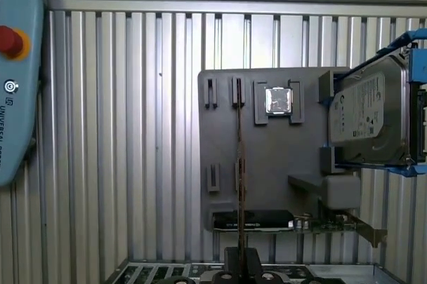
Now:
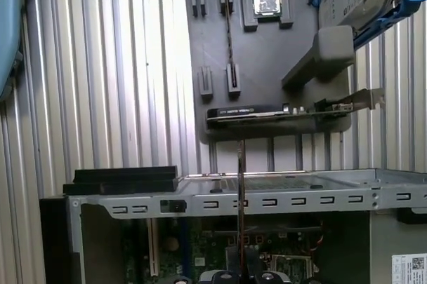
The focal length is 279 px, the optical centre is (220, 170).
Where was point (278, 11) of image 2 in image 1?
[289, 111]
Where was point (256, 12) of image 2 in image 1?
[267, 110]
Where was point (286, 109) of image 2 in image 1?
[291, 224]
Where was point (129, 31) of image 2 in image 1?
[141, 117]
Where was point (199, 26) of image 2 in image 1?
[210, 117]
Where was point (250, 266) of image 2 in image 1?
on the gripper
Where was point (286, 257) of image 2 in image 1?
out of view
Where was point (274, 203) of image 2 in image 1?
out of view
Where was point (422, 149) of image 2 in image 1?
[421, 247]
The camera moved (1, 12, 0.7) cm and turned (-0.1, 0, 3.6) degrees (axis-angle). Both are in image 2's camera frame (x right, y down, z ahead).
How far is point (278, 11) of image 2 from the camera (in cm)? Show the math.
Match in image 1: (289, 111)
Lens distortion: small
Without the rotation = (289, 111) rotated by (0.1, 0, -3.6) degrees = (285, 106)
Shift in y = 106 − 11 = 95 px
Pixels from centre = 106 − 170 = -64 px
Depth = (focal length × move down − pixels from centre × move ahead) / shift = (279 × 12 − (-64) × 0.7) / 95 = (3348 − (-44.8)) / 95 = 3392.8 / 95 = 35.7 cm
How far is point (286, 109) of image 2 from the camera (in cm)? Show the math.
Match in image 1: (291, 224)
Lens distortion: small
Without the rotation = (291, 224) rotated by (0.1, 0, -3.6) degrees = (294, 219)
Shift in y = 219 − 109 = 110 px
Pixels from centre = 219 − 170 = 49 px
Depth = (focal length × move down − pixels from centre × move ahead) / shift = (279 × 12 − 49 × 0.7) / 110 = (3348 − 34.3) / 110 = 3313.7 / 110 = 30.1 cm
